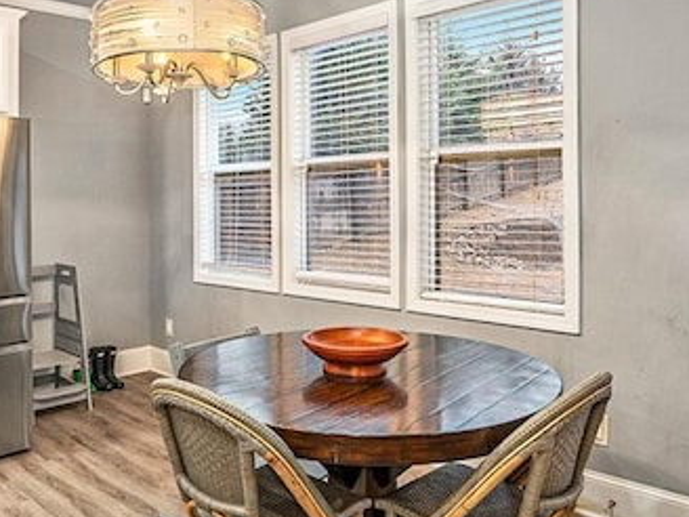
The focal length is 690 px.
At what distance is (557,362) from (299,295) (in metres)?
1.56

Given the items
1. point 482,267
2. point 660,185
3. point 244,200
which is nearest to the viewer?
point 660,185

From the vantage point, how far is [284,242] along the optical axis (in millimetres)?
4209

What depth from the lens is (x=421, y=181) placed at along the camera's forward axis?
140 inches

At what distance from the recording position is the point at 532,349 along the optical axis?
127 inches

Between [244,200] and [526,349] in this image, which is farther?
[244,200]

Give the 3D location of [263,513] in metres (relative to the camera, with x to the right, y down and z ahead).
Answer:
(-0.23, 0.68, 1.92)

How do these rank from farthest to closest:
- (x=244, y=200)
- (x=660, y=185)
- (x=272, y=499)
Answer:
(x=244, y=200) → (x=660, y=185) → (x=272, y=499)

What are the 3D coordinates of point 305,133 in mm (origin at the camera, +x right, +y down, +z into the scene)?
(-241, -760, 4118)

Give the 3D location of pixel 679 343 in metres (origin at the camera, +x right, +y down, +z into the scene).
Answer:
(1.26, 0.31, 2.85)

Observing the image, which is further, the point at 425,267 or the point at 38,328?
the point at 38,328

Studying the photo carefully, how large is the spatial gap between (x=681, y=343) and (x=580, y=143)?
0.87 meters

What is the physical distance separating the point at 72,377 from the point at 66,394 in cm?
34

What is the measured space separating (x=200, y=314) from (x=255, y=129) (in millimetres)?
1380

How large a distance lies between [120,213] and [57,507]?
2.53m

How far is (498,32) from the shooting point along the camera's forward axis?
326 cm

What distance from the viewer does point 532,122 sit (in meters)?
3.20

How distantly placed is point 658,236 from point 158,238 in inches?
138

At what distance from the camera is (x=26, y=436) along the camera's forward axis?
363 cm

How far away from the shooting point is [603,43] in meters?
2.92

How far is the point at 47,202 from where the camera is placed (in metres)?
4.62

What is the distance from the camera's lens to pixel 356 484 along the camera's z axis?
2230 mm

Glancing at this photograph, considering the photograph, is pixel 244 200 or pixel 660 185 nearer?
pixel 660 185
